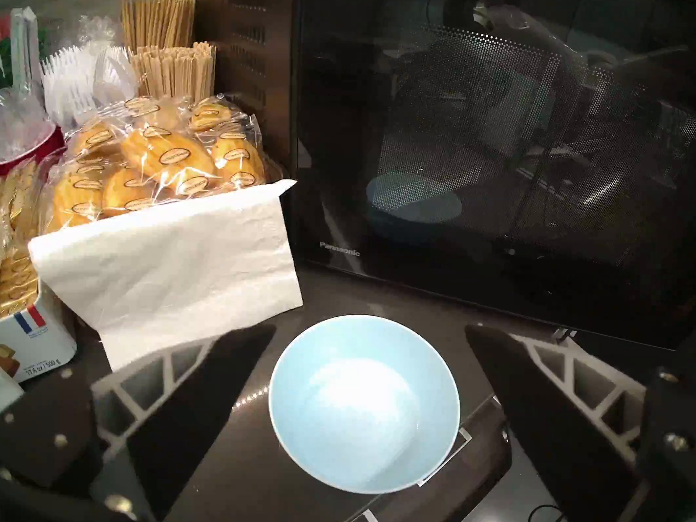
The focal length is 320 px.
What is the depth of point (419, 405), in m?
0.225
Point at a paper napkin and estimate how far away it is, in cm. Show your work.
Location: (170, 268)
Endpoints: (67, 305), (290, 248)
Apparent size = √((290 − 67)² + (305 − 248)²) = 230 px
Physical size ≈ 16.3 cm
Distance = focal length × physical size ÷ apparent size = 320 × 16.3 ÷ 230 = 22.7 cm
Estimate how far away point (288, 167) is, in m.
0.279
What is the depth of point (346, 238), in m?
0.315
